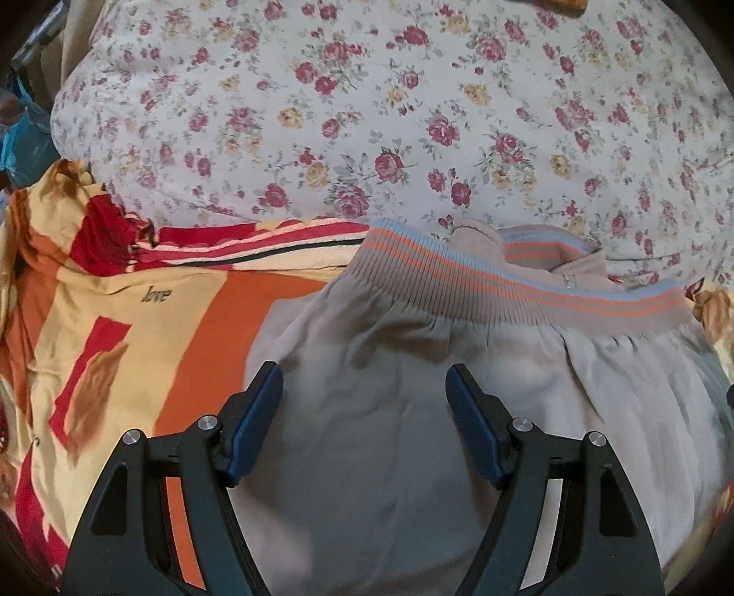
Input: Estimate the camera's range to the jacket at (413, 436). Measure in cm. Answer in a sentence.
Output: The range from the camera to the jacket at (413, 436) is 11.0 cm.
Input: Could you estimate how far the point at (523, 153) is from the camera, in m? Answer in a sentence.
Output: The distance from the camera to the point at (523, 153) is 0.205 m.
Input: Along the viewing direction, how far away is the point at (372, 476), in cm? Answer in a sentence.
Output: The point at (372, 476) appears at a camera distance of 10.0 cm.
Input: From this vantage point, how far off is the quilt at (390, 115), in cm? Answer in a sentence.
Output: The quilt at (390, 115) is at a depth of 21.3 cm.
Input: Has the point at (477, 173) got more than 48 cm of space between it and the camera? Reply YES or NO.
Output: NO.
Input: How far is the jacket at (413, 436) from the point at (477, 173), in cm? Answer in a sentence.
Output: Going straight from the jacket at (413, 436) to the point at (477, 173) covers 22.0 cm.
